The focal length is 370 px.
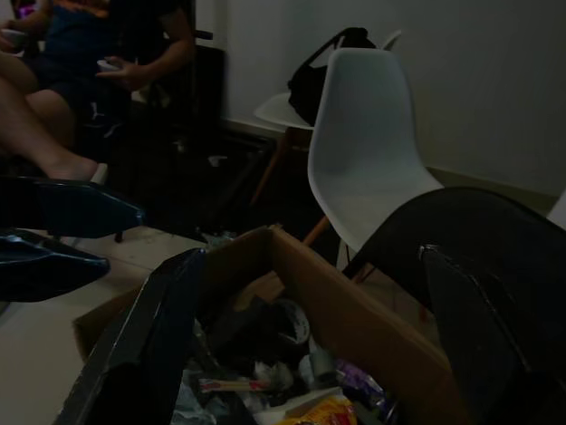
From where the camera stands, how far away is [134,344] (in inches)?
2.68

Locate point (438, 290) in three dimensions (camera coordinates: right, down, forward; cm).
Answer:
(4.2, 2.1, 9.8)

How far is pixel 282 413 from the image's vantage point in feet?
1.142

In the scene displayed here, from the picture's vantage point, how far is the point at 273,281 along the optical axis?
508mm

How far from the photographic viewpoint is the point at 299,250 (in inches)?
19.78

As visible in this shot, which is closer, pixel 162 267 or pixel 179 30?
pixel 162 267

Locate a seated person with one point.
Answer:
(77,74)

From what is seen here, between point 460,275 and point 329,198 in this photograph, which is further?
point 329,198

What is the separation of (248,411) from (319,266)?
192 mm

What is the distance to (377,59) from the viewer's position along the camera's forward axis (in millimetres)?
978

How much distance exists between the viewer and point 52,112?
2.951 feet

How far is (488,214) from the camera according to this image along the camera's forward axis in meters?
0.438

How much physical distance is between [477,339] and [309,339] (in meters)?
0.465

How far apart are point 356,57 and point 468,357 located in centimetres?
98.1

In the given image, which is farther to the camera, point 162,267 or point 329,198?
point 329,198

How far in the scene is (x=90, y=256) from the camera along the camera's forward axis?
13.3cm

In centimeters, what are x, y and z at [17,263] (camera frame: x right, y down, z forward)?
(-8.6, 1.6, 12.0)

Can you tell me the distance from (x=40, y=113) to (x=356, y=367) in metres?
0.887
